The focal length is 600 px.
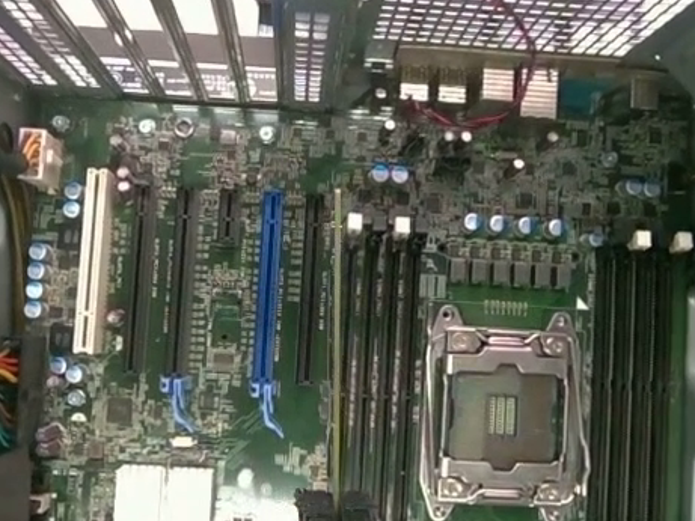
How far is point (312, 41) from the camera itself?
22.1 cm

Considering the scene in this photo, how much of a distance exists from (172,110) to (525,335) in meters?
0.203

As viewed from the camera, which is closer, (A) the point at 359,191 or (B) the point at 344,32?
(B) the point at 344,32

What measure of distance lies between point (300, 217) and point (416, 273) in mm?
62

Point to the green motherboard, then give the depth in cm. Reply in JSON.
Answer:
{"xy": [217, 344], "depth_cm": 27.9}

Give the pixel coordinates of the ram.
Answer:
(338,359)

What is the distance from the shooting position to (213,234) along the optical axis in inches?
11.17

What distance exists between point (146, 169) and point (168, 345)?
0.283 feet

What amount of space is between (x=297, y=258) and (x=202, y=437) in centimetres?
9.7

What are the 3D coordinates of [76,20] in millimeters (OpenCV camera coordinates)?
(-98, -87, 211)

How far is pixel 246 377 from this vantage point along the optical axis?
0.278 meters

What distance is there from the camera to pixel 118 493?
0.849 feet

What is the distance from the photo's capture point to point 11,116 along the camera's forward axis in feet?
0.873

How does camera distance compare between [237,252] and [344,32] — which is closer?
[344,32]

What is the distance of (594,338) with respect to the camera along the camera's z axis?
295 millimetres

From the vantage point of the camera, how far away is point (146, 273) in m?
0.274

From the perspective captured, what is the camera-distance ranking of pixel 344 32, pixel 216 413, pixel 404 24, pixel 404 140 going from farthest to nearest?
pixel 404 140 → pixel 216 413 → pixel 404 24 → pixel 344 32

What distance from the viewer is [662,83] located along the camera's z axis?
0.294 metres

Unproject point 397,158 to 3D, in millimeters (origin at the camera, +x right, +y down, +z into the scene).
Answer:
(24, -50, 296)
